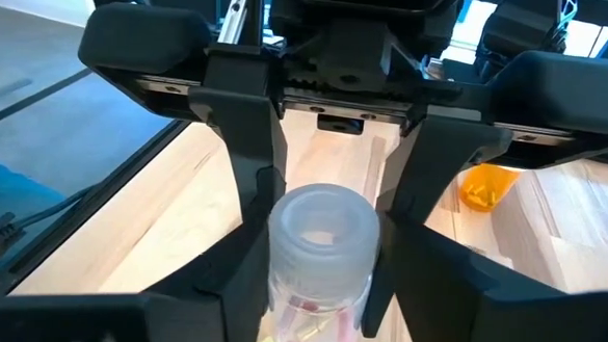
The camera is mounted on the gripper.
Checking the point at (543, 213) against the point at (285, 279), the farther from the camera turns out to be the point at (543, 213).
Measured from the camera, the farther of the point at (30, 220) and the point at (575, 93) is the point at (30, 220).
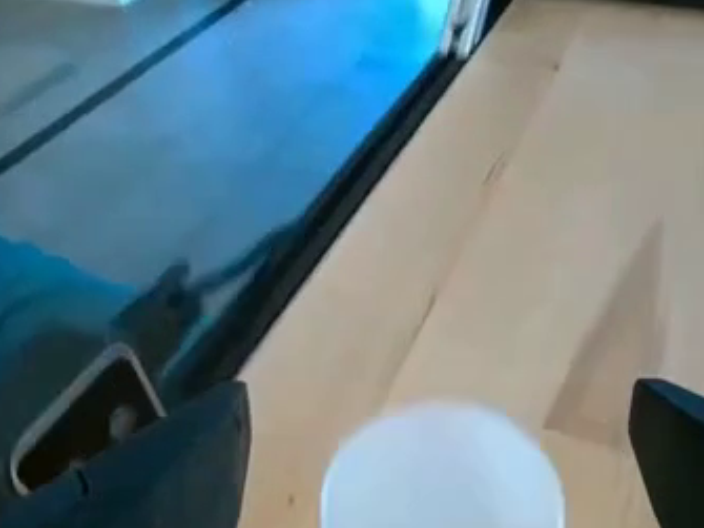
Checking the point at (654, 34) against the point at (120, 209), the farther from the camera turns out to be the point at (120, 209).
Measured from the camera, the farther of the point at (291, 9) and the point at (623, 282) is the point at (291, 9).
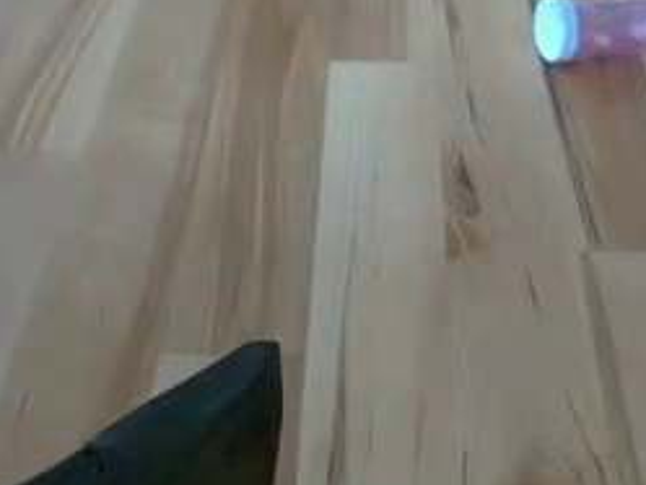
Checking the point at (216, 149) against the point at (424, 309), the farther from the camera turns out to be the point at (216, 149).
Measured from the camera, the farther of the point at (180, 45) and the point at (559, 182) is the point at (180, 45).
